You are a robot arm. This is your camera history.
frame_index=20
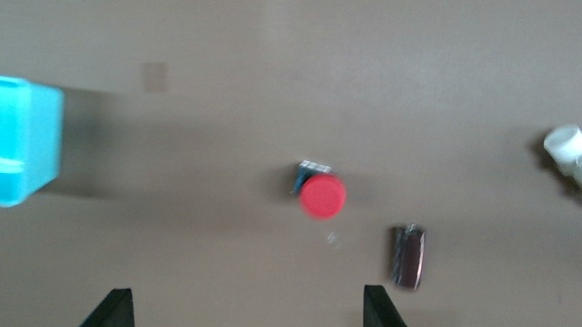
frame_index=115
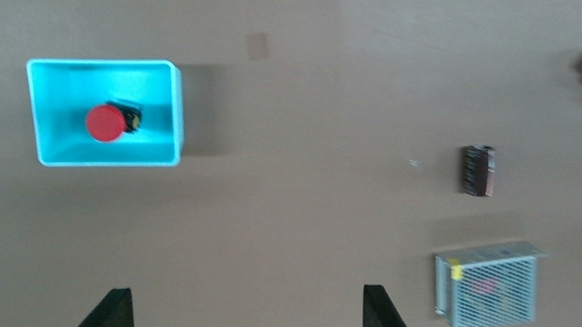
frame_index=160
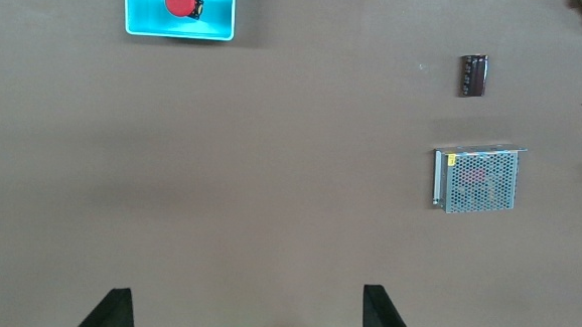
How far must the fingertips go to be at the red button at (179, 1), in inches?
16.9 in.
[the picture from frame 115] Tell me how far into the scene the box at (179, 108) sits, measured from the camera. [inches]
16.8 in.
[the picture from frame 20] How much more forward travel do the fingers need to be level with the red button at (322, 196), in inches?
6.6 in.
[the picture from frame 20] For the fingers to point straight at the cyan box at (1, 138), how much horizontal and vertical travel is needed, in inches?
10.4 in left; 2.1 in up.
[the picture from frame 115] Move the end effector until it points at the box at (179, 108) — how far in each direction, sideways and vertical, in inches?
3.7 in left; 3.3 in up.
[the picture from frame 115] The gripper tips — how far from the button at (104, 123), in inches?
11.2 in.
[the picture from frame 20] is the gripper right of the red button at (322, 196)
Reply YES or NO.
NO.
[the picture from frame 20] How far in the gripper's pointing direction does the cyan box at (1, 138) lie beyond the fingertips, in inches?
9.0 in.
